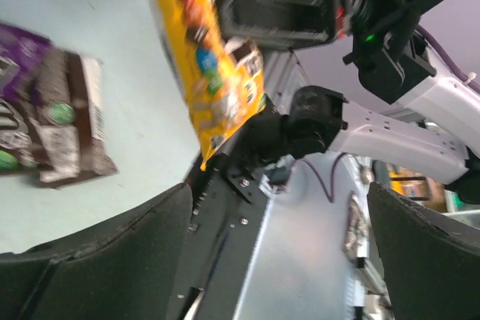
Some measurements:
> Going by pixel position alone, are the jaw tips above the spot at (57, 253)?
Yes.
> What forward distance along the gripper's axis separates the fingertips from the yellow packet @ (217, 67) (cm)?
Approximately 4.5 centimeters.
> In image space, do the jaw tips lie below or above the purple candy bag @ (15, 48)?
Below.
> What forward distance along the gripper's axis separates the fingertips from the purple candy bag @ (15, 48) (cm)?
Approximately 11.3 centimeters.
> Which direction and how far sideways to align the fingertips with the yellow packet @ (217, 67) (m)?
Left: 0.030 meters.
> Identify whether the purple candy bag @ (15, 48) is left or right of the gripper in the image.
Left.
